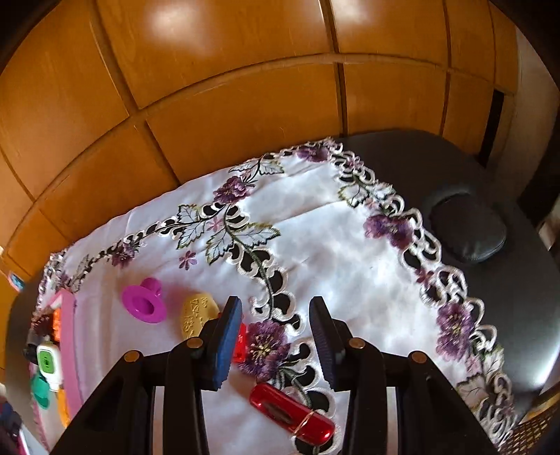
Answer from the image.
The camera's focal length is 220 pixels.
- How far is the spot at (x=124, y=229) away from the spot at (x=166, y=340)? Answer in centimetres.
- Best guess: 24.6 cm.
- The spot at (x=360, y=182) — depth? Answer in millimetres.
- Depth: 291 mm.
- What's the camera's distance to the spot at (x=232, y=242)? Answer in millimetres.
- Its depth is about 260 mm.
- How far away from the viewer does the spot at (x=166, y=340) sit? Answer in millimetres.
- Close to 188 mm.
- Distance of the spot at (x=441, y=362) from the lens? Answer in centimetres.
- 12.3 cm, roughly.
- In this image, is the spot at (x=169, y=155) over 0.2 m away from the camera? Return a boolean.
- True
